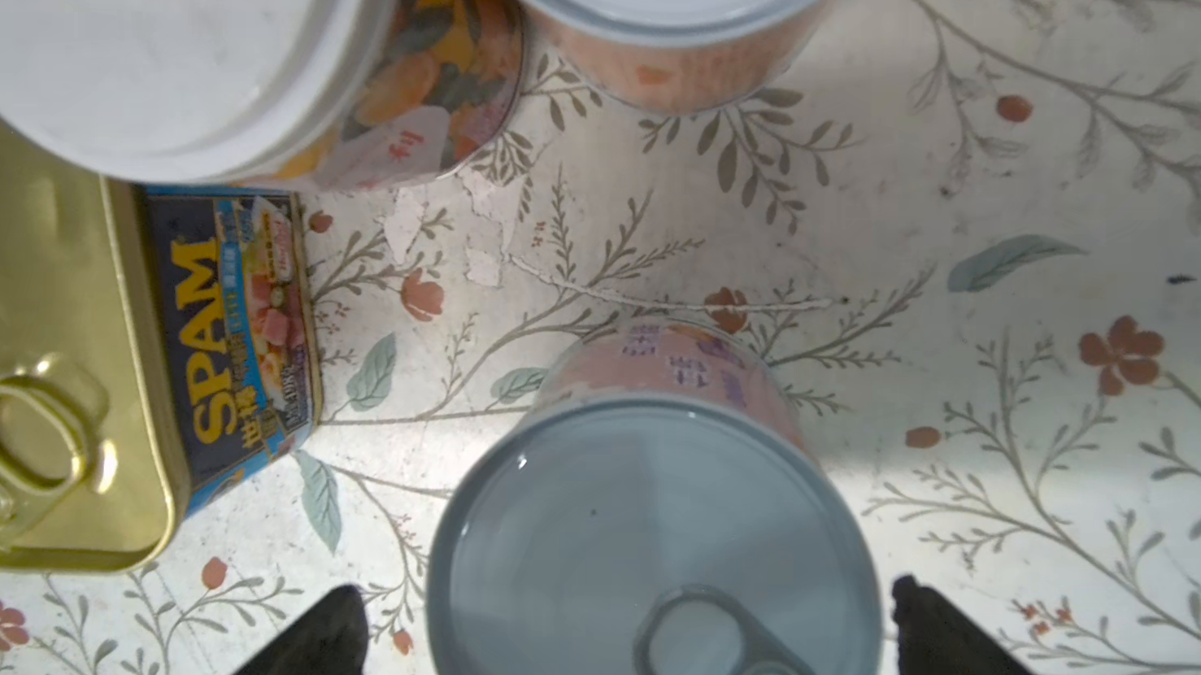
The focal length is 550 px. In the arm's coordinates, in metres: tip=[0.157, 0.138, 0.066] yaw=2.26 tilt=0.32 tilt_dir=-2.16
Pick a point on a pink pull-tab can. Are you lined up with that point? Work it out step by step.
Pink pull-tab can: pixel (644, 591)
Spot straight below the gripper: (629, 618)
Offset right in the image ≈ 0.003 m
Offset up in the image ≈ 0.014 m
Image right, in the arm's axes = (cos(yaw), sin(yaw)) = (cos(2.26), sin(2.26)) = (-0.636, 0.772)
Image up, in the arm's axes = (-sin(yaw), cos(yaw)) = (-0.772, -0.636)
Move = offset right · image right + offset up · image up = 0.003 · (-0.636, 0.772) + 0.014 · (-0.772, -0.636) = (-0.013, -0.007) m
New position = tip + move = (0.157, 0.138) + (-0.013, -0.007) = (0.144, 0.131) m
Length of the move = √((-0.013)² + (-0.007)²) = 0.015 m
Lined up (within 0.02 m)? 0.015 < 0.02, so yes
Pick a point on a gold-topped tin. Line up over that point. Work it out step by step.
Gold-topped tin: pixel (26, 353)
Spot straight below the gripper: (629, 618)
Offset right in the image ≈ -0.119 m
Offset up in the image ≈ 0.040 m
Image right, in the arm's axes = (cos(yaw), sin(yaw)) = (cos(2.26), sin(2.26)) = (-0.636, 0.772)
Image up, in the arm's axes = (-sin(yaw), cos(yaw)) = (-0.772, -0.636)
Move = offset right · image right + offset up · image up = -0.119 · (-0.636, 0.772) + 0.040 · (-0.772, -0.636) = (0.045, -0.117) m
New position = tip + move = (0.157, 0.138) + (0.045, -0.117) = (0.202, 0.021) m
Length of the move = √(0.045² + (-0.117)²) = 0.125 m
Lined up before moving (within 0.02 m)? 0.125 ≥ 0.02, so no
